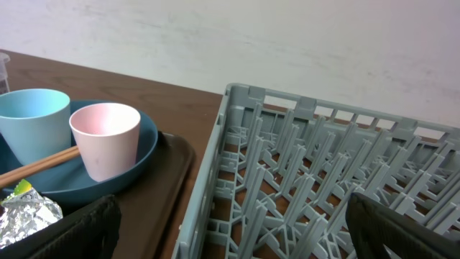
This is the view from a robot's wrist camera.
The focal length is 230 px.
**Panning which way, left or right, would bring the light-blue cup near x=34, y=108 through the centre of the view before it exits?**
left

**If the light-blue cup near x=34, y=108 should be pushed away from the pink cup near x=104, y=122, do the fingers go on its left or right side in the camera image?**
right

